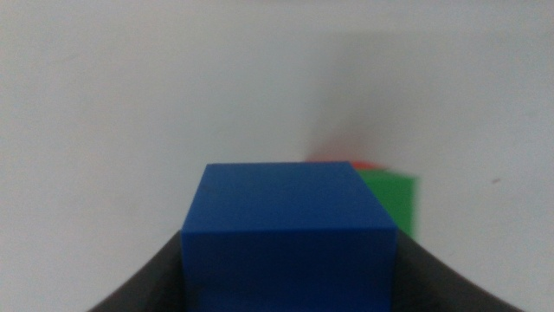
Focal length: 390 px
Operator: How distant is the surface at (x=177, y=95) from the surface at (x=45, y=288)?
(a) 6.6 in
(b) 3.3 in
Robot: (a) 6.6 in
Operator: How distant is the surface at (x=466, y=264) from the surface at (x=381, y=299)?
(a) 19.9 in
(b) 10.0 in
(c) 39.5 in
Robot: (b) 10.0 in
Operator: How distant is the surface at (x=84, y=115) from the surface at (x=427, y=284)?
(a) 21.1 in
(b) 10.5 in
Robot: (b) 10.5 in
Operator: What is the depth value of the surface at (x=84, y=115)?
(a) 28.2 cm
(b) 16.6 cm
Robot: (a) 28.2 cm
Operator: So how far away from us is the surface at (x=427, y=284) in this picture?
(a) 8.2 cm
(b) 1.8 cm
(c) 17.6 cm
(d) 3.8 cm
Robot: (a) 8.2 cm
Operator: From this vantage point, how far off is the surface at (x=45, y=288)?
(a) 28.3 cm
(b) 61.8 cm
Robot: (a) 28.3 cm
